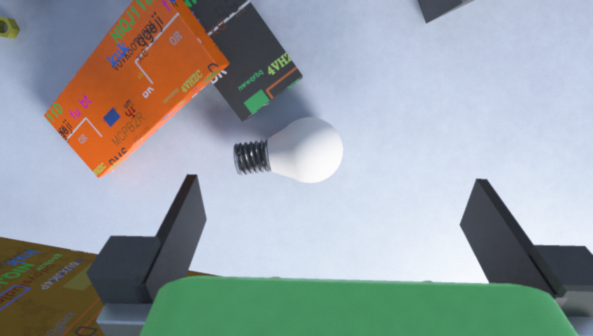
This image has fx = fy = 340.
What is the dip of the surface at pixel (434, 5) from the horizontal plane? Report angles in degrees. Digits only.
90
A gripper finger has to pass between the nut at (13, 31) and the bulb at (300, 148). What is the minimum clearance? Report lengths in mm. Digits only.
126
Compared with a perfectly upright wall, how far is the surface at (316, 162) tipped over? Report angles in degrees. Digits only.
76
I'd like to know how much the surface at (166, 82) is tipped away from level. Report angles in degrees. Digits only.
19
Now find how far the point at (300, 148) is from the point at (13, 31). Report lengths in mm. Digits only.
159
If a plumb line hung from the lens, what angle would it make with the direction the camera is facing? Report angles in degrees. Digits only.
12
